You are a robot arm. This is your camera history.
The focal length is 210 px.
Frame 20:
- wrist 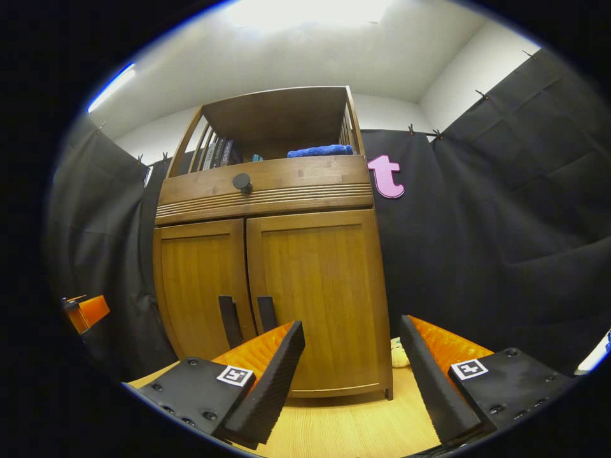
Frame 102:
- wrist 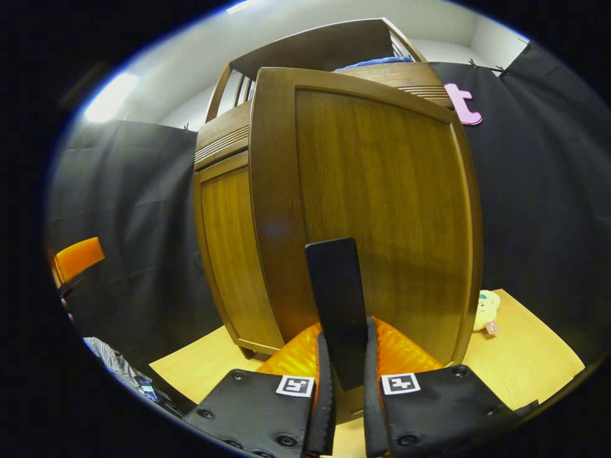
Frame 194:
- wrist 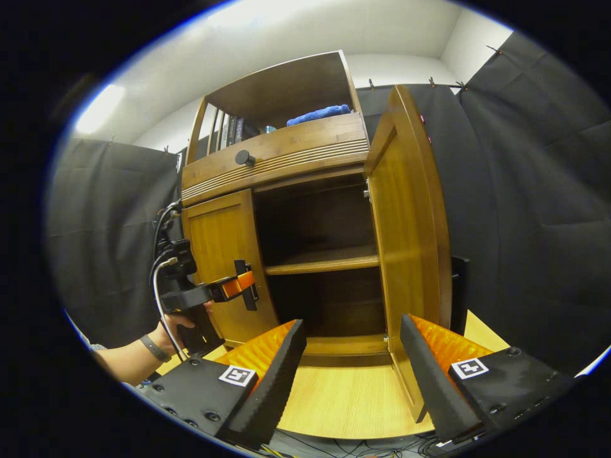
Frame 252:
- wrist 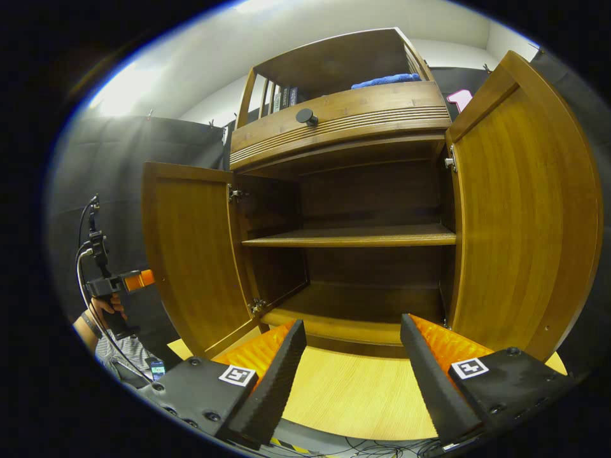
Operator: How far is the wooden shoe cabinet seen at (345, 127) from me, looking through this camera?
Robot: Approximately 36.6 cm
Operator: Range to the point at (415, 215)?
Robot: Approximately 64.7 cm
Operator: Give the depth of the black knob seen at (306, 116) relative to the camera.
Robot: Approximately 37.1 cm
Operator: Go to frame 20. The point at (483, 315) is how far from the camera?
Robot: Approximately 61.6 cm
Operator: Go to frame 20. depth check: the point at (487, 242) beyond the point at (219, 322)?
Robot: Yes
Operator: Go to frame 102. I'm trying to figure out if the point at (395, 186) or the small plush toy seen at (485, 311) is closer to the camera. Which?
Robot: The point at (395, 186)
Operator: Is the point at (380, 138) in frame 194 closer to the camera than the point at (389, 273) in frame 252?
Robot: Yes
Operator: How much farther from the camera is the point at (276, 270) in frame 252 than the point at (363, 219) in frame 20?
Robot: 30.1 cm
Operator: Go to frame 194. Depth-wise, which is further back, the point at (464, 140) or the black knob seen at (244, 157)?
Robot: The point at (464, 140)
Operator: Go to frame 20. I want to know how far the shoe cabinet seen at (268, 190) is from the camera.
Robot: Approximately 46.0 cm
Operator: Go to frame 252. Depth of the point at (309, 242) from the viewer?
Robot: Approximately 44.7 cm
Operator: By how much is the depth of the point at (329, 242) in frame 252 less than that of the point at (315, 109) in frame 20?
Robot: 28.9 cm
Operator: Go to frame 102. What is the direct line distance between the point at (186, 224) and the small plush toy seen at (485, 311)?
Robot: Approximately 158.7 cm
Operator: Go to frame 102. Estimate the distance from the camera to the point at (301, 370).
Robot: Approximately 7.4 cm
